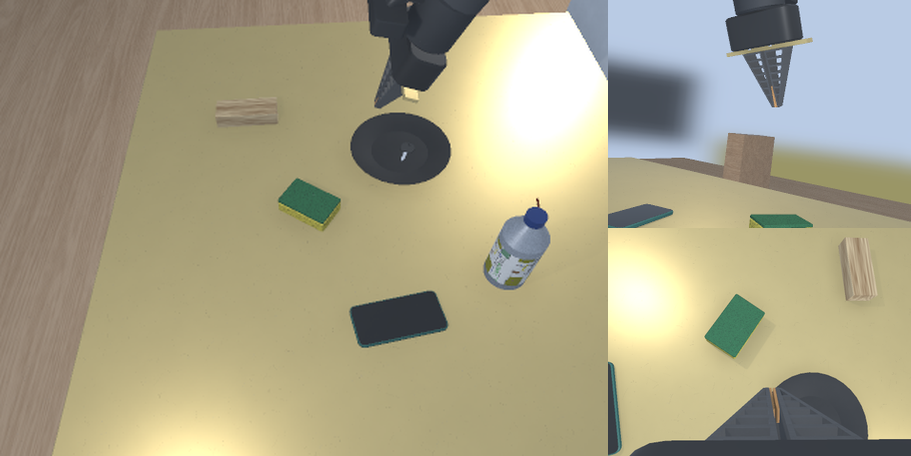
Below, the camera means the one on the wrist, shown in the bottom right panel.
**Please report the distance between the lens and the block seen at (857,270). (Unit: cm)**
I'd estimate 41.9 cm.

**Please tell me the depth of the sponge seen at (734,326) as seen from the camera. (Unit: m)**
0.362 m.

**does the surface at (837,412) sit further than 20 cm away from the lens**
Yes

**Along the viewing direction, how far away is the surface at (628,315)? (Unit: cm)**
The camera is 37.3 cm from the surface at (628,315).

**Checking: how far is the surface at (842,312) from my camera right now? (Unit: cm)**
It's 42.9 cm away.

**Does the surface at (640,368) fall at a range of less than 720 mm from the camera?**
Yes

